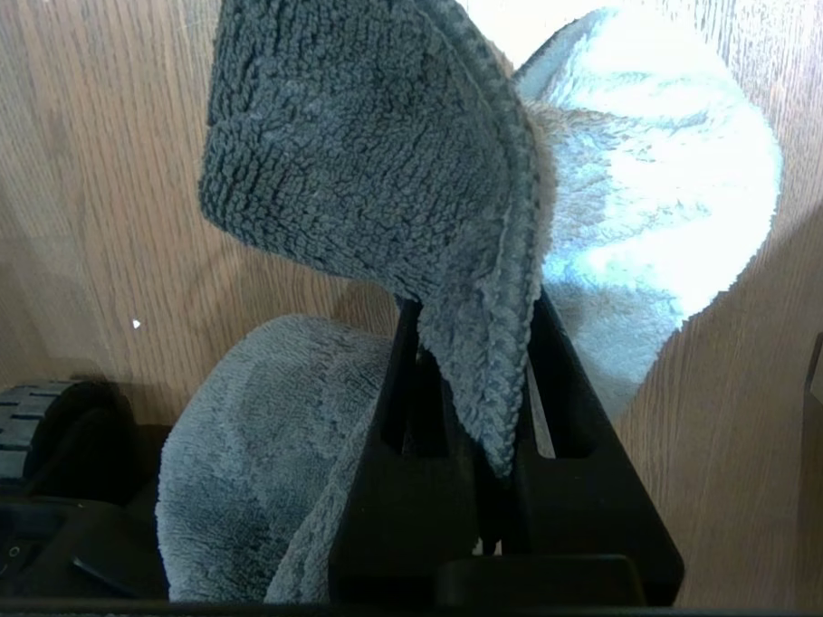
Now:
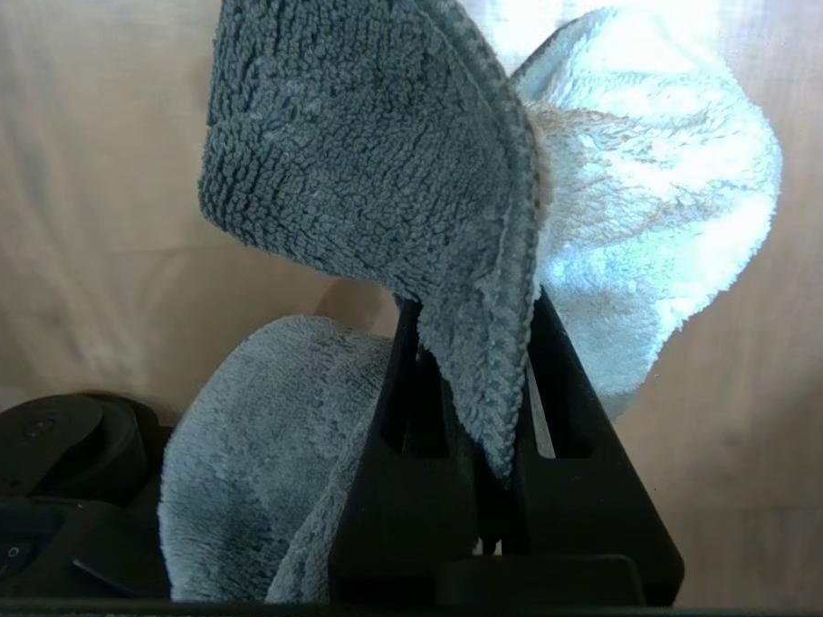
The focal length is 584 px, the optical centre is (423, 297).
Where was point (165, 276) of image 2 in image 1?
out of view
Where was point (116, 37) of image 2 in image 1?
out of view
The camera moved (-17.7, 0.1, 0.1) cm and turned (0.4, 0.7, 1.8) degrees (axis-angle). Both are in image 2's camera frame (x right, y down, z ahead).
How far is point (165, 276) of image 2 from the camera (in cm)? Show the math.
Same point in image 1: out of view, so can't triangulate
Estimated depth ≈ 50.5 cm
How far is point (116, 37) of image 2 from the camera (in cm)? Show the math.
Same point in image 1: out of view, so can't triangulate
Estimated depth ≈ 42.6 cm
